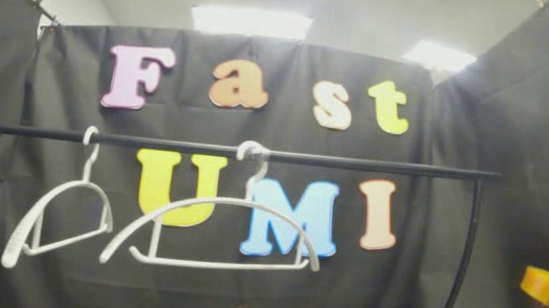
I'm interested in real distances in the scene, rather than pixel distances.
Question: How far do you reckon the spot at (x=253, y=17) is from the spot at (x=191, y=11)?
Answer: 2.3 ft

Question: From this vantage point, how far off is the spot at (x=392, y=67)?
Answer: 4.8 ft

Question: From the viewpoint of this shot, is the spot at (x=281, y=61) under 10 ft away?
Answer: Yep

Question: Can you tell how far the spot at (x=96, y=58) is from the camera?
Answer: 4.2 ft

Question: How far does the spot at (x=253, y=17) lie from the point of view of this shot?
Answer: 10.6 ft

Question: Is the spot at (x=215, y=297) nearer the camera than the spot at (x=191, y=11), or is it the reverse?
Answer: The spot at (x=215, y=297)

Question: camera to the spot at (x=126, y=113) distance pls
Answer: 4.1 ft

